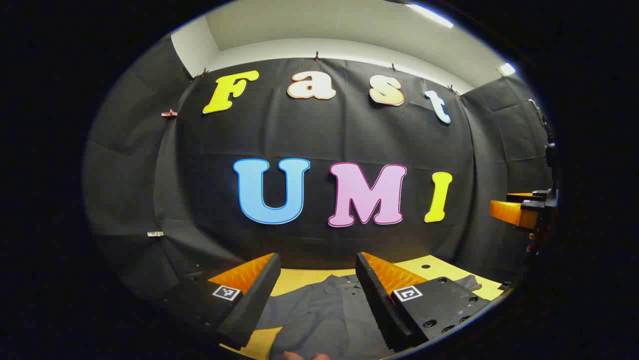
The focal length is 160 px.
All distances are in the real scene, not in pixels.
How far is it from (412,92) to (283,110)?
0.753 metres

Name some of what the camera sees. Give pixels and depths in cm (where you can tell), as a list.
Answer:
- dark grey garment (319, 310)
- yellow table (429, 264): 61.7 cm

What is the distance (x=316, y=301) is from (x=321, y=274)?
244 mm

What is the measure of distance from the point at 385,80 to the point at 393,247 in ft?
3.432

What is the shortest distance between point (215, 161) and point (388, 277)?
2.574 ft

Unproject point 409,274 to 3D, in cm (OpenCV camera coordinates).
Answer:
(6.4, 7.3, 8.3)

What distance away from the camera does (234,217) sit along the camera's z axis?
653 mm

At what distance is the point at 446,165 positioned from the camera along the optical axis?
2.156ft

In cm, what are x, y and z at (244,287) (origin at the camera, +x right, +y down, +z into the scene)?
(-4.7, 7.5, 7.3)

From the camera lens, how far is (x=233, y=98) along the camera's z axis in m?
0.631

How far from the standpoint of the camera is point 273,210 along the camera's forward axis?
65.6 centimetres

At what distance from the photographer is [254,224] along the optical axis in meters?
0.665

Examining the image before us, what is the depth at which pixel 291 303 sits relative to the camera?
0.414 metres

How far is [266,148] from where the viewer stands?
25.66 inches

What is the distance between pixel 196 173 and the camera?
0.622m
